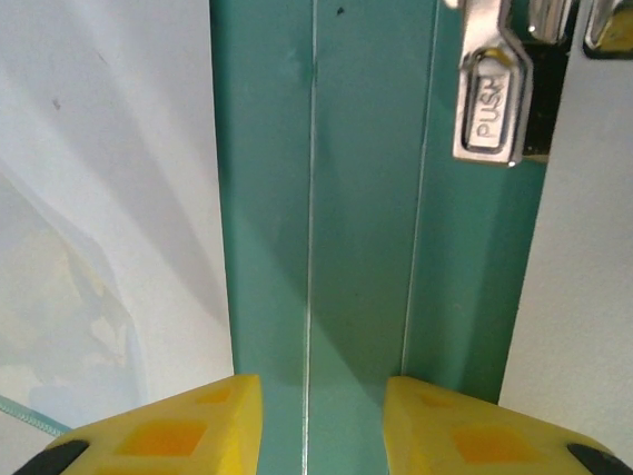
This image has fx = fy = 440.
Input: So how far away from us is the surface at (x=360, y=330) in this picture? A rough figure will do.
Output: 3 inches
Input: The small shiny metal clip at pixel (x=488, y=96) and the surface at (x=510, y=240): distance? A rough figure will do.
Output: 1 inch
Input: How far back from the lens is the surface at (x=510, y=240)? A rough figure will do.
Output: 3 inches
Input: I need the actual distance from the surface at (x=255, y=165) to the surface at (x=161, y=67), not the on-screen one. A rough figure will do.
Output: 1 inch
